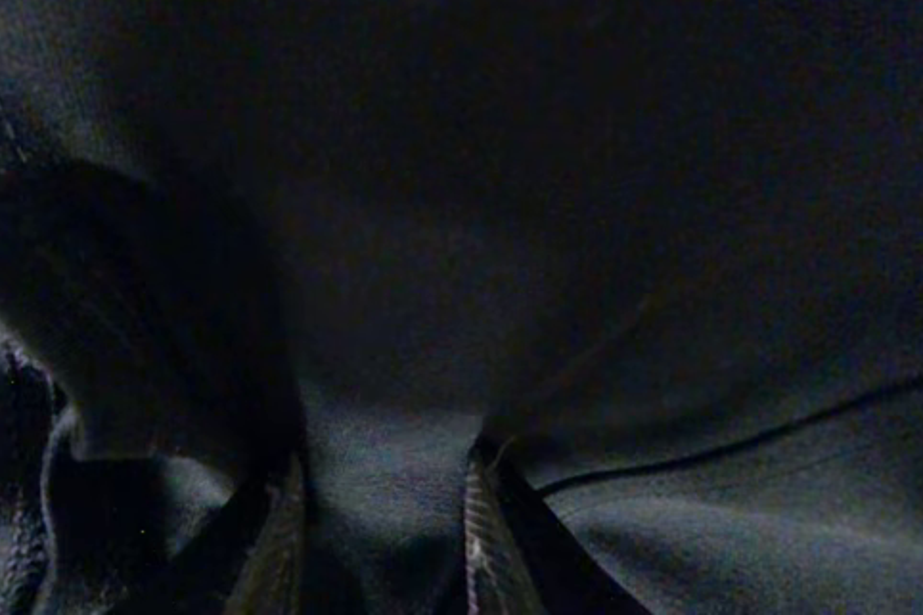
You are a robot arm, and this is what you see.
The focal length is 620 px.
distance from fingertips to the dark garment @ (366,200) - 2 in
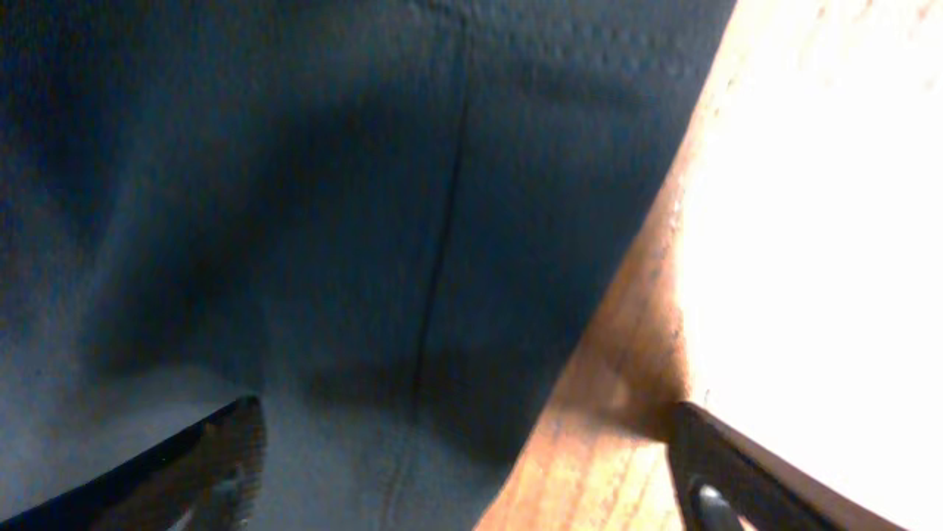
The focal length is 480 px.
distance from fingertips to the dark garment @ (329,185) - 2 in
